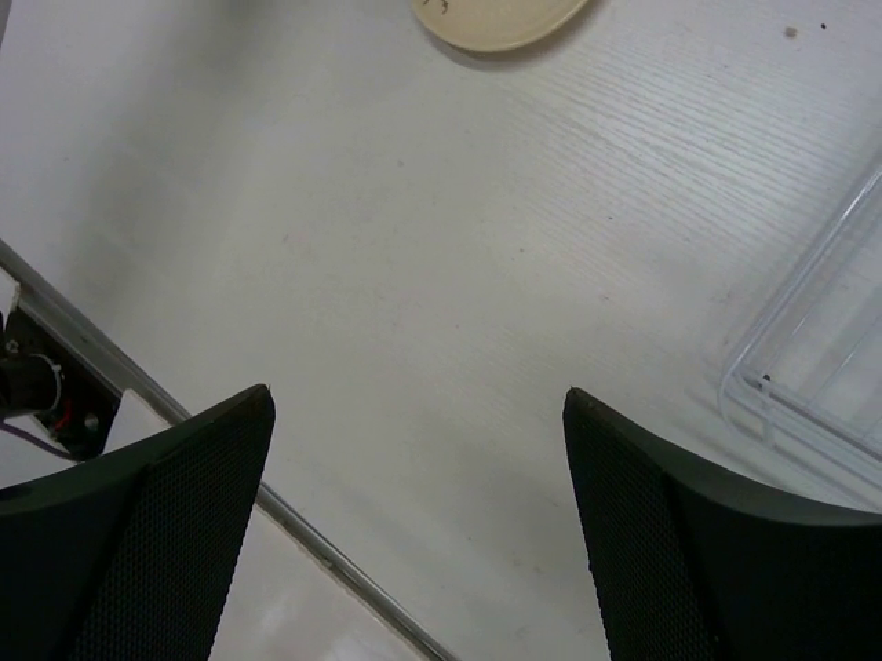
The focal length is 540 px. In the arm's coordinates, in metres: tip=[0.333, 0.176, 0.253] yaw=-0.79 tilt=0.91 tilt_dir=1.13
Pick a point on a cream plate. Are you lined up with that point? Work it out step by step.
Cream plate: pixel (488, 26)
Spot straight below the gripper: (576, 346)
Gap right in the image ≈ -0.061 m
Gap up in the image ≈ 0.220 m
Image right, in the arm's axes = (cos(yaw), sin(yaw)) = (cos(-0.79), sin(-0.79)) = (0.704, -0.710)
Image up, in the arm's axes = (-sin(yaw), cos(yaw)) = (0.710, 0.704)
Move = gap right * image right + gap up * image up = -0.061 * (0.704, -0.710) + 0.220 * (0.710, 0.704) = (0.113, 0.198) m
Target = tip + move = (0.333, 0.176) + (0.113, 0.198) = (0.446, 0.374) m
Length of the move = sqrt(0.113^2 + 0.198^2) = 0.228 m
Lined up (within 0.02 m)? 0.228 >= 0.02, so no
